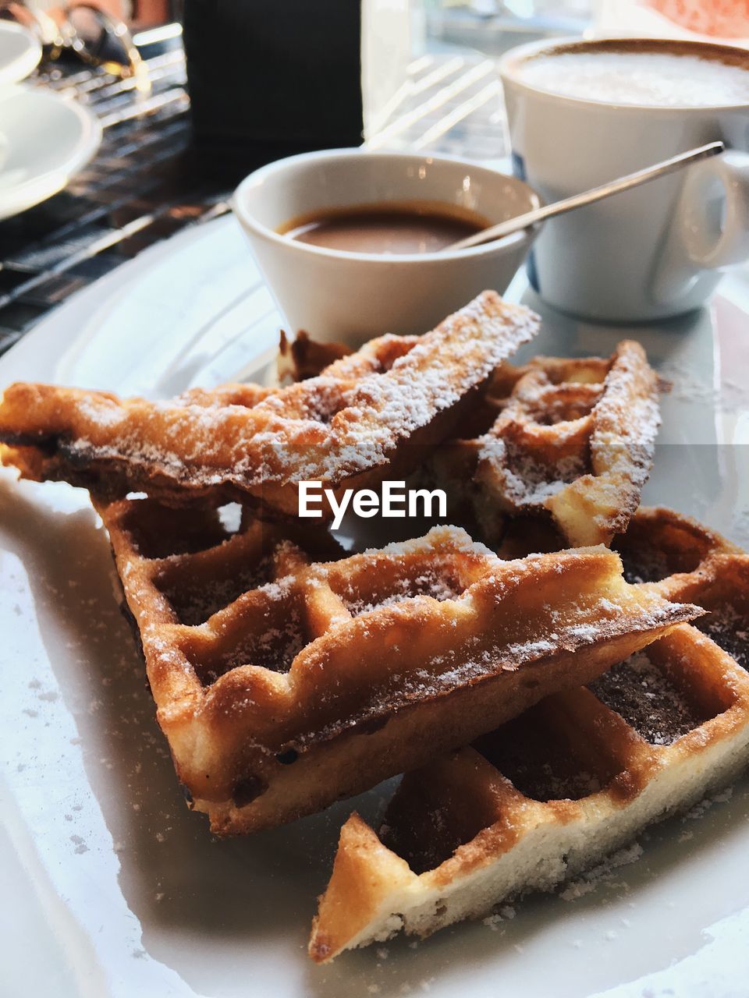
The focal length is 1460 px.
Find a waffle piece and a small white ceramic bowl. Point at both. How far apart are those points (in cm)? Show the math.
Waffle piece: pixel (353, 654), depth ≈ 26.6 cm
Small white ceramic bowl: pixel (378, 277), depth ≈ 37.0 cm
Offset in the image plane ≈ 8.5 cm
Depth offset = 37.0 - 26.6 = 10.4 cm
Straight-line distance = √(offset in the image plane² + depth offset²) = √(8.5² + 10.4²) = 13.4 cm
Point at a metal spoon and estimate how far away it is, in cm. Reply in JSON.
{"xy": [587, 198], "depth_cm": 38.9}
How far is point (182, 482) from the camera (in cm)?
29.3
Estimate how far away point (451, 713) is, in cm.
27.1
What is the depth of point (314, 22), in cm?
48.2
